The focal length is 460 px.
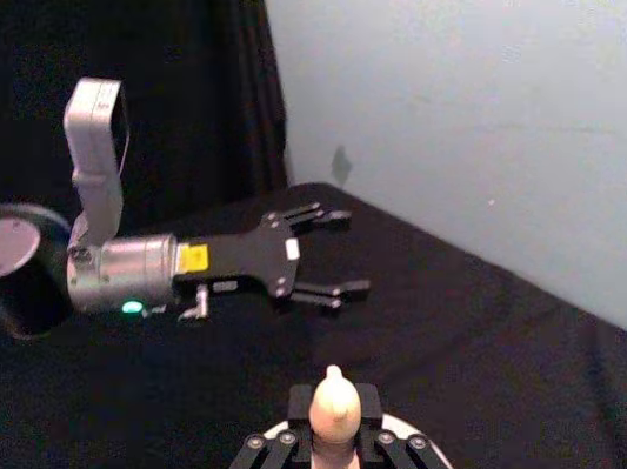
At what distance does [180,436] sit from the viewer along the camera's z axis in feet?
1.22

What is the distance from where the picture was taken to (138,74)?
2.794 feet

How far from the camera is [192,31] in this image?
2.843ft

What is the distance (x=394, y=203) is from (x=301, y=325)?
29.4 centimetres

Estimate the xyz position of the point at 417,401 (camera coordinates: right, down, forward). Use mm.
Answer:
(86, 139, 379)

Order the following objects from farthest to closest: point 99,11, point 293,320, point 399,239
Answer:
point 99,11 → point 399,239 → point 293,320

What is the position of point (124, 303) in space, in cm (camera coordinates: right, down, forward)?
(-14.1, 5.2, 34.3)

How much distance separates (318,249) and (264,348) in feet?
0.70

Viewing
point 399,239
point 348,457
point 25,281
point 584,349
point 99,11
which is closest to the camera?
point 348,457

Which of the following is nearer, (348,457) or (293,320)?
(348,457)

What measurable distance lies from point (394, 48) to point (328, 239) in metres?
0.27

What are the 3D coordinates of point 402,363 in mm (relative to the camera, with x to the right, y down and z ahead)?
(82, 119, 422)

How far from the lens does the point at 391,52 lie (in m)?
0.62

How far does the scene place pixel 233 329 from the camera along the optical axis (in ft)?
1.63

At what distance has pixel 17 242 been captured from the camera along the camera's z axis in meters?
0.32

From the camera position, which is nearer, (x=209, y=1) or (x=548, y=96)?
(x=548, y=96)

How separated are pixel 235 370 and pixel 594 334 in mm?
338

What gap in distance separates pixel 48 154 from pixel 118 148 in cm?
68.0

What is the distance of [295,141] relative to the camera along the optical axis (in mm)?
946

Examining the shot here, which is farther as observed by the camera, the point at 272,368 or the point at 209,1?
the point at 209,1

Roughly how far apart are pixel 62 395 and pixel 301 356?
227 millimetres

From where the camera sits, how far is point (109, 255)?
1.107 feet

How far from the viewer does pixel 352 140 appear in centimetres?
76.4
